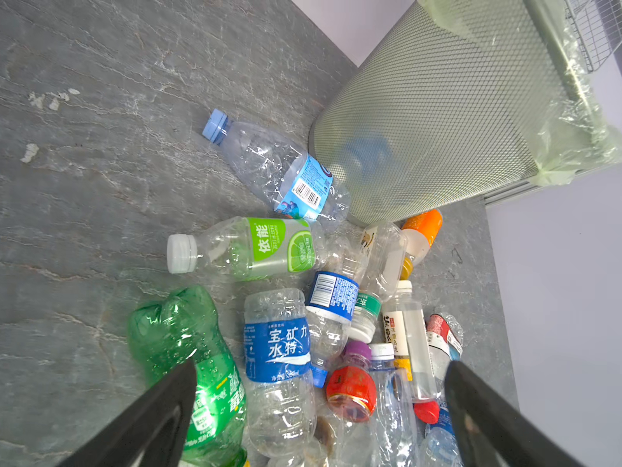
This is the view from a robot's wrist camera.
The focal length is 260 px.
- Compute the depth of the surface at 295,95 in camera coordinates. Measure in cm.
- That's 43.3 cm.
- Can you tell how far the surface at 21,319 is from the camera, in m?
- Depth: 0.190 m.
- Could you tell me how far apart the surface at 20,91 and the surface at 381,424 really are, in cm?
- Around 46.7 cm, point to point.
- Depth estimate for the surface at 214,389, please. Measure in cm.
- It's about 19.8 cm away.
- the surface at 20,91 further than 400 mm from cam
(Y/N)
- N
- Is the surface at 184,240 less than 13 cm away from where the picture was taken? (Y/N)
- N
